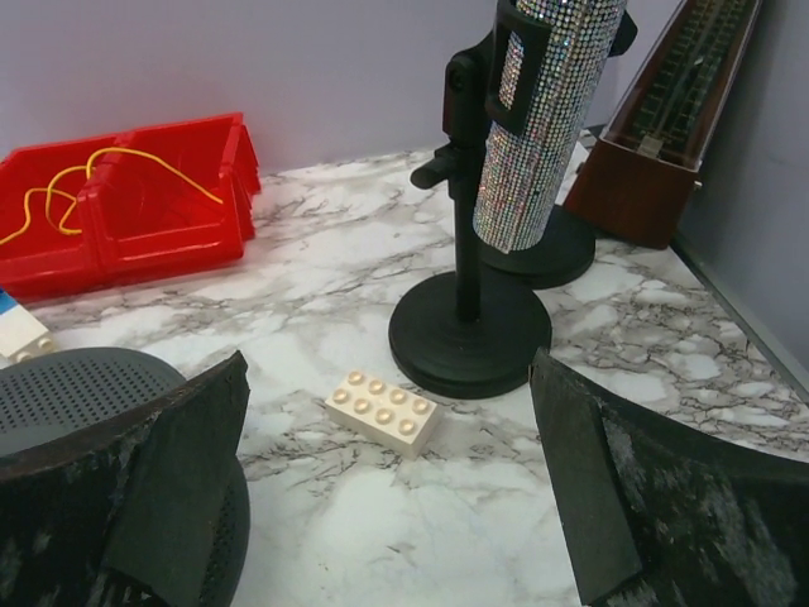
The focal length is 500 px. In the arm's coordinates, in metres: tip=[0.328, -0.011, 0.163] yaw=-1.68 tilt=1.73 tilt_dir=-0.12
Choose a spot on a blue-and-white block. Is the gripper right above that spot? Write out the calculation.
Blue-and-white block: pixel (27, 340)
Going straight down, the gripper lands at: (428, 573)
Gap right in the picture ~ -0.288 m
Gap up in the picture ~ 0.160 m
Picture right, in the arm's axes = (cos(yaw), sin(yaw)) = (cos(-1.68), sin(-1.68)) = (-0.109, -0.994)
Picture up, in the arm's axes = (-sin(yaw), cos(yaw)) = (0.994, -0.109)
Move = gap right * picture right + gap up * picture up = -0.288 * (-0.109, -0.994) + 0.160 * (0.994, -0.109) = (0.190, 0.269) m
New position = tip + move = (0.328, -0.011) + (0.190, 0.269) = (0.518, 0.258) m
Length of the move = sqrt(0.190**2 + 0.269**2) = 0.329 m
Lined up (within 0.02 m)? 0.329 >= 0.02, so no
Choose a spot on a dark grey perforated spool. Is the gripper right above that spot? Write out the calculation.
Dark grey perforated spool: pixel (54, 395)
Going straight down, the gripper lands at: (428, 573)
Gap right in the picture ~ -0.198 m
Gap up in the picture ~ 0.074 m
Picture right, in the arm's axes = (cos(yaw), sin(yaw)) = (cos(-1.68), sin(-1.68)) = (-0.109, -0.994)
Picture up, in the arm's axes = (-sin(yaw), cos(yaw)) = (0.994, -0.109)
Move = gap right * picture right + gap up * picture up = -0.198 * (-0.109, -0.994) + 0.074 * (0.994, -0.109) = (0.095, 0.189) m
New position = tip + move = (0.328, -0.011) + (0.095, 0.189) = (0.423, 0.178) m
Length of the move = sqrt(0.095**2 + 0.189**2) = 0.212 m
Lined up (within 0.02 m)? 0.212 >= 0.02, so no
